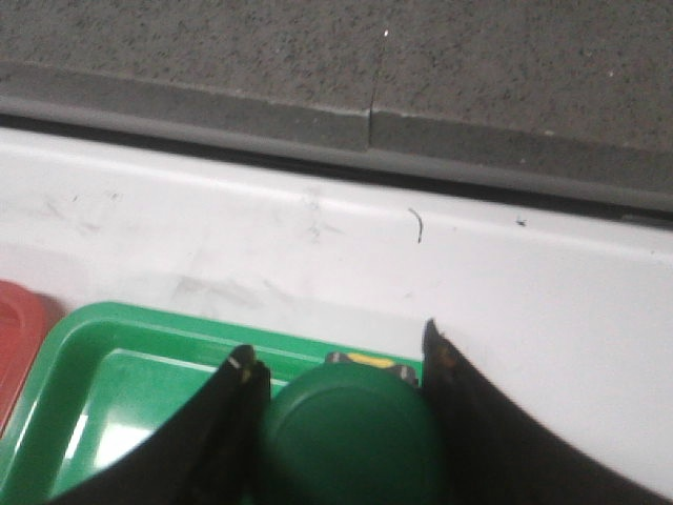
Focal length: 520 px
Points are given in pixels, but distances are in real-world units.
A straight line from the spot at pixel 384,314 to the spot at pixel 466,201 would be 10.3 centimetres long.
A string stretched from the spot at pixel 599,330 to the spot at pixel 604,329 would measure 0.3 centimetres.
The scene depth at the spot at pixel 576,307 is 33.5 centimetres.
